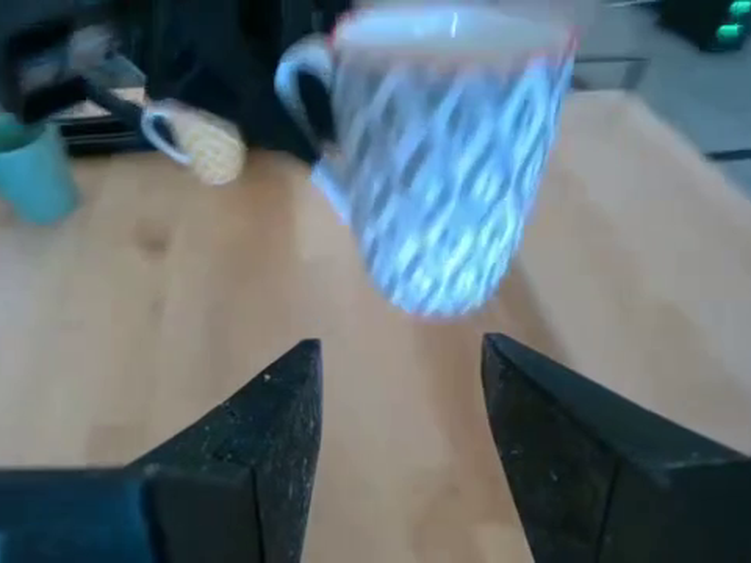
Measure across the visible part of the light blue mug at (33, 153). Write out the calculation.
Real size: about 9.5 cm
Edge pixels: (0, 194), (56, 127)
Apparent size = sqrt((56 - 0)^2 + (194 - 127)^2) = 87 px
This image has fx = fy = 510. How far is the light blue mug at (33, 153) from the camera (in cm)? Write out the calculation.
Distance = focal length * real size / apparent size = 510 * 9.5 / 87 = 55.7 cm
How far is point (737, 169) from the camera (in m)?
2.12
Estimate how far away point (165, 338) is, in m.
0.47
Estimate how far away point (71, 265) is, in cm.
54.0
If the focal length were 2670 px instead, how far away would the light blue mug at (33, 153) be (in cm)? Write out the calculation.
Distance = focal length * real size / apparent size = 2670 * 9.5 / 87 = 291.6 cm
